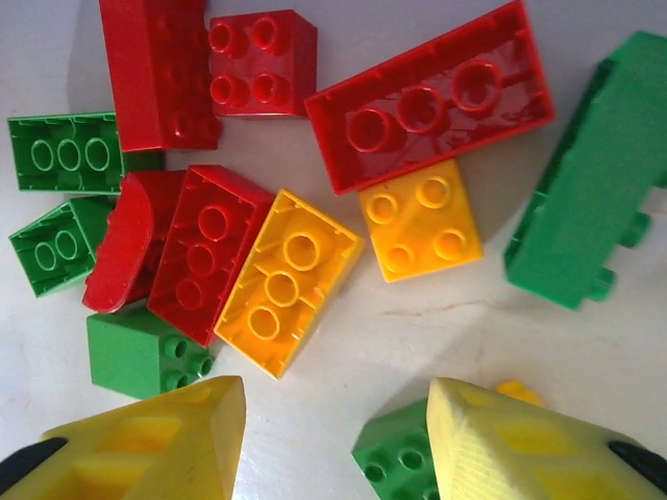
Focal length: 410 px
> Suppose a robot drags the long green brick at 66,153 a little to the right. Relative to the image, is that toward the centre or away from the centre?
toward the centre
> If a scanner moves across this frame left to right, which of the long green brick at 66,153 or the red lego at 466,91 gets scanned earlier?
the long green brick
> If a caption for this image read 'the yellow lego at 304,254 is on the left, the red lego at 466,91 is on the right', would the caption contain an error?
no
